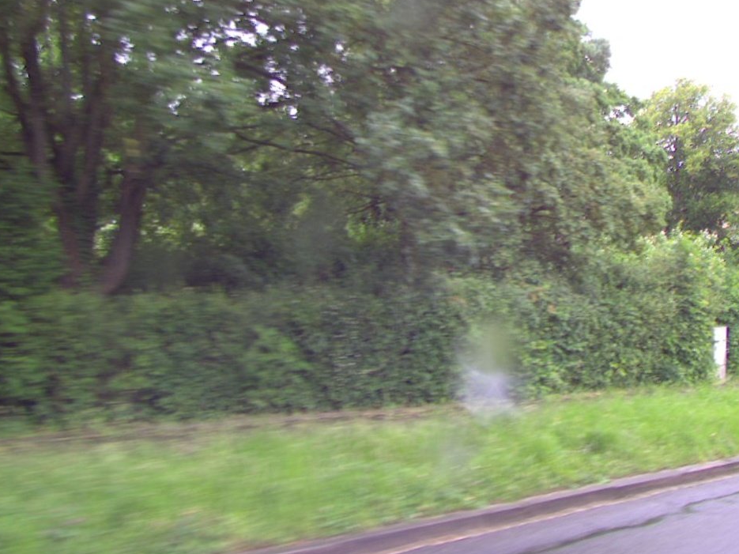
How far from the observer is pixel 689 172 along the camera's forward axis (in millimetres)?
55899

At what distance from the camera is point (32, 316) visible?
884cm

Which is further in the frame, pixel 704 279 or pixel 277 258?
pixel 704 279

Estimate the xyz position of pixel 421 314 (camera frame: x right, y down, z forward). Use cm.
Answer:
(84, 59, 1253)

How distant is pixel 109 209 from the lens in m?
11.9

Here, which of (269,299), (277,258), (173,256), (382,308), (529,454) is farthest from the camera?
(277,258)

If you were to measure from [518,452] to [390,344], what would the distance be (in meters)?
4.93

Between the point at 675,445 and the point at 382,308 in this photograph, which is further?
the point at 382,308

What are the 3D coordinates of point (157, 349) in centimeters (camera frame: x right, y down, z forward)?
(-256, 86, 954)

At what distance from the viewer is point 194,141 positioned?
22.4 ft

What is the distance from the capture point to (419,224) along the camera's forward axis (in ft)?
29.1

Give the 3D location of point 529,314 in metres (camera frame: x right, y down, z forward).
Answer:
(2.98, 0.67, 14.47)

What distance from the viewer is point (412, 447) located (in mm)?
7318

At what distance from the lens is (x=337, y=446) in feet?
22.8

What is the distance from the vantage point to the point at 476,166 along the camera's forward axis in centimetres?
1118

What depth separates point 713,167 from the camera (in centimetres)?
5718

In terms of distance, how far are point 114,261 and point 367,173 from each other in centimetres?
513

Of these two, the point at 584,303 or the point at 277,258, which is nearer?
the point at 584,303

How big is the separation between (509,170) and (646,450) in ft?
14.2

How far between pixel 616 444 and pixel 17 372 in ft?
21.2

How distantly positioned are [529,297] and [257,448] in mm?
9039

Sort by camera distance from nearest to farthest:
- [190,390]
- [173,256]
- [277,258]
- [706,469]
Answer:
1. [706,469]
2. [190,390]
3. [173,256]
4. [277,258]

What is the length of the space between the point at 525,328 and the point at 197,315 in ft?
22.4
